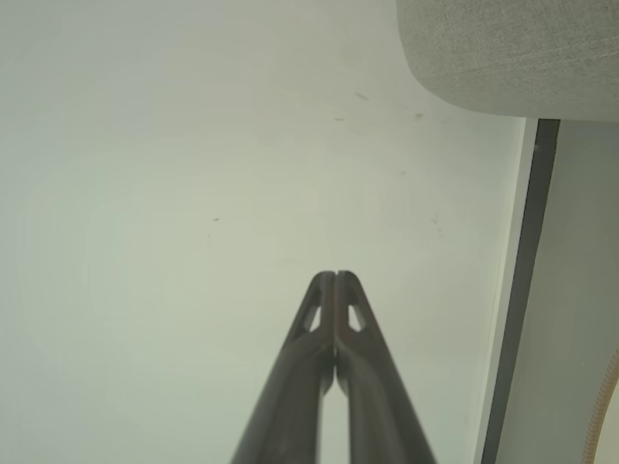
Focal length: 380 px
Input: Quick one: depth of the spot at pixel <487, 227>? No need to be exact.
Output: About 26 inches.
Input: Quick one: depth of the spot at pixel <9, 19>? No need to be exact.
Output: About 21 inches.
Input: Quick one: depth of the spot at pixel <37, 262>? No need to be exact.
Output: About 26 inches.
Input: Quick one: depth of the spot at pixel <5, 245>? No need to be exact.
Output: About 25 inches.
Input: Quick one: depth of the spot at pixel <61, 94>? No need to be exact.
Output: About 23 inches.
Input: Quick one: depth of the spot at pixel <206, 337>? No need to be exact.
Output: About 28 inches.
